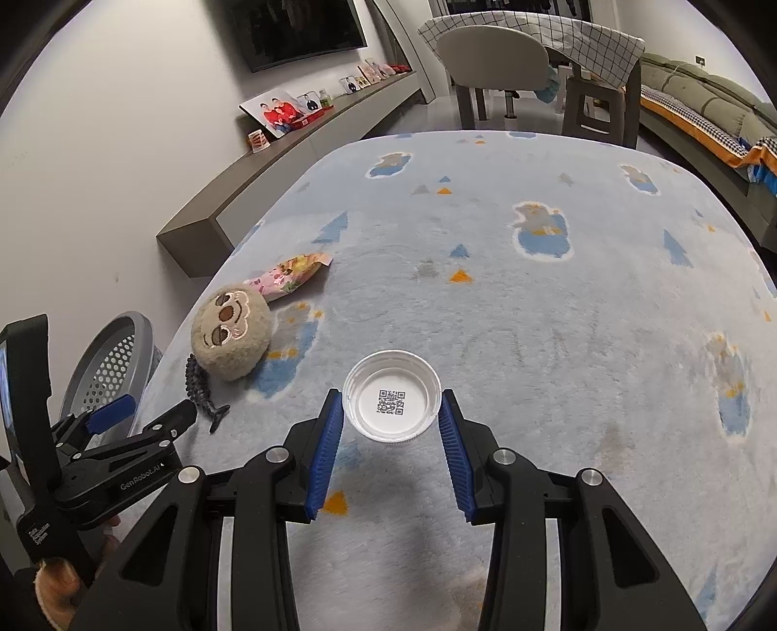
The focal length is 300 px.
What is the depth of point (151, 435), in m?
0.12
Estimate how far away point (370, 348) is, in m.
0.20
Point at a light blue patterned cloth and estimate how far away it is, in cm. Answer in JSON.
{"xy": [608, 336], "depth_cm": 15.7}
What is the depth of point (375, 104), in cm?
134.9
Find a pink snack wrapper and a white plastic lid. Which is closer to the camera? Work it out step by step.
Pink snack wrapper: at (292, 272), depth: about 24.4 cm
White plastic lid: at (392, 393), depth: about 12.5 cm
Compare the depths: 12.5 < 24.4
Closer: white plastic lid
